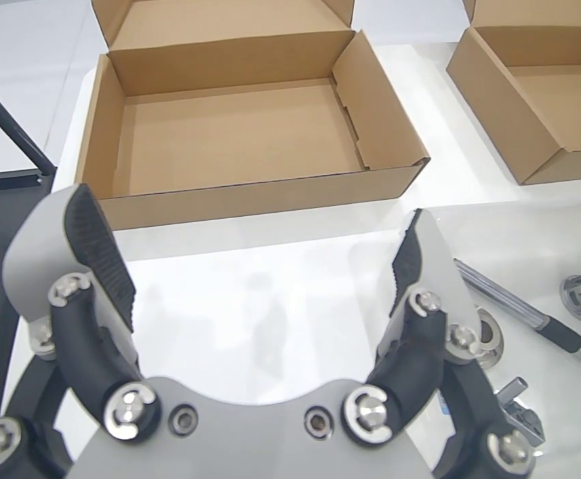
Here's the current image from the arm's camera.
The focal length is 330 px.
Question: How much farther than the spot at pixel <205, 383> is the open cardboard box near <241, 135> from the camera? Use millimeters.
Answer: 105 mm.

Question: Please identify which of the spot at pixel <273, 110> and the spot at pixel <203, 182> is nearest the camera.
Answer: The spot at pixel <203, 182>.

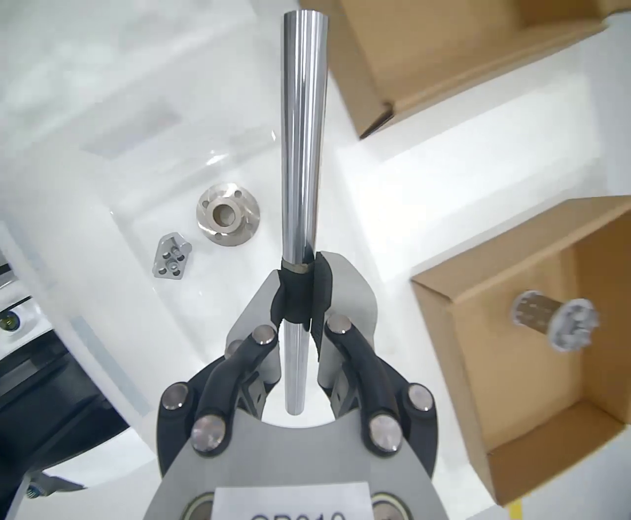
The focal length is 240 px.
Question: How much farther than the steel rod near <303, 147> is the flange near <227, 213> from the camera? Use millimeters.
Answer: 125 mm.

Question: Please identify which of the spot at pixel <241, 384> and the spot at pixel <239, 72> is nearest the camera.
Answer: The spot at pixel <241, 384>.

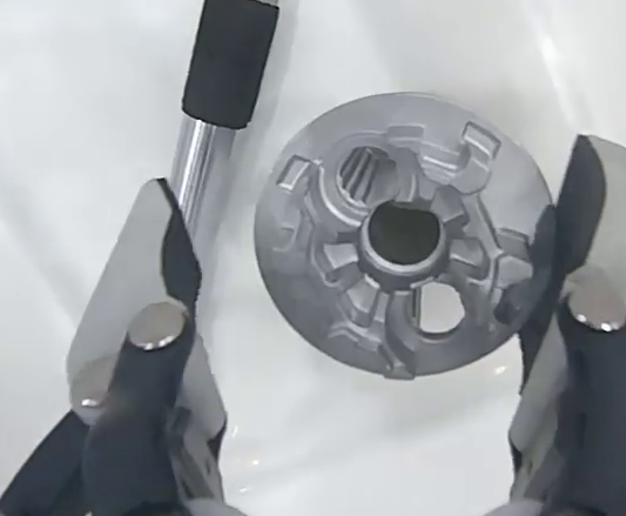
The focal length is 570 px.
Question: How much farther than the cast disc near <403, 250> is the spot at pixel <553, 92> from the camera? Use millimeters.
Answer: 25 mm.

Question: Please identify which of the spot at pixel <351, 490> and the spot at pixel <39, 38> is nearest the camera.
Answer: The spot at pixel <39, 38>.

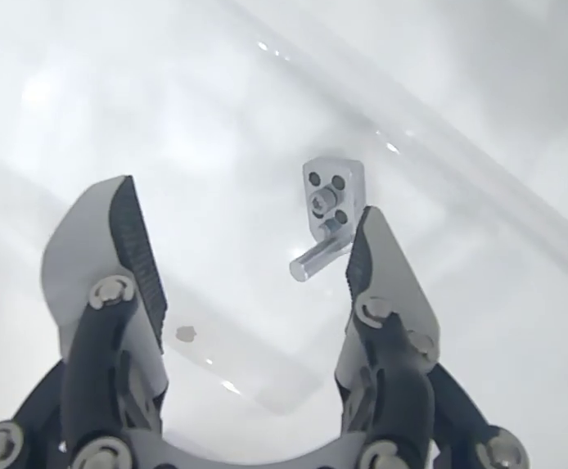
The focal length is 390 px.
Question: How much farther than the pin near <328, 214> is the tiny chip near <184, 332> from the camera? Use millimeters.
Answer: 47 mm.

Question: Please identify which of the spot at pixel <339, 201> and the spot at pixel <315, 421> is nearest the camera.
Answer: The spot at pixel <339, 201>.

